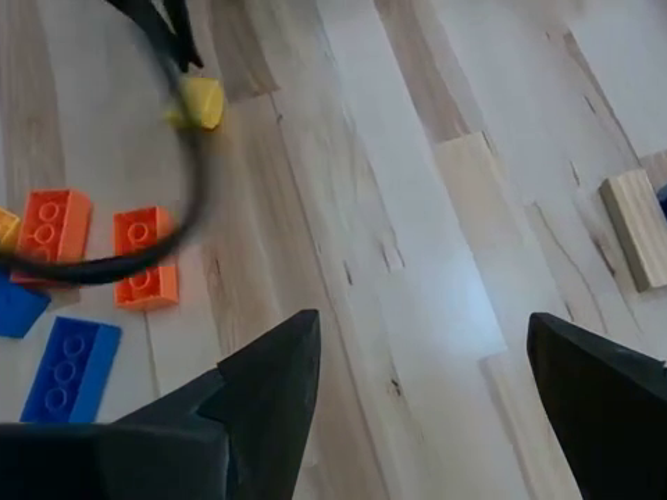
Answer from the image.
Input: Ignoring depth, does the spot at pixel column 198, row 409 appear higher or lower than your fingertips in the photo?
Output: Lower.
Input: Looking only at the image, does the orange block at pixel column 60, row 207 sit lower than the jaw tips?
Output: No.
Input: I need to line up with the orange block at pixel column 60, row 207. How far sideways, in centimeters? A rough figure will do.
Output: 23 centimeters to the left.
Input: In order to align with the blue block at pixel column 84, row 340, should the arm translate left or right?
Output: Left.
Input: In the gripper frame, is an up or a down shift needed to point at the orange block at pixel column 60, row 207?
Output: Down.
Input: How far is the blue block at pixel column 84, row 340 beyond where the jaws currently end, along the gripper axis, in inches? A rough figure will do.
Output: 6 inches.
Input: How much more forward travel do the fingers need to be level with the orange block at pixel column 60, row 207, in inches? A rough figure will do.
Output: 8 inches.
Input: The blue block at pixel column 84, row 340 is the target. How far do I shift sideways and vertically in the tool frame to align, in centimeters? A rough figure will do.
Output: 20 centimeters to the left and 9 centimeters down.
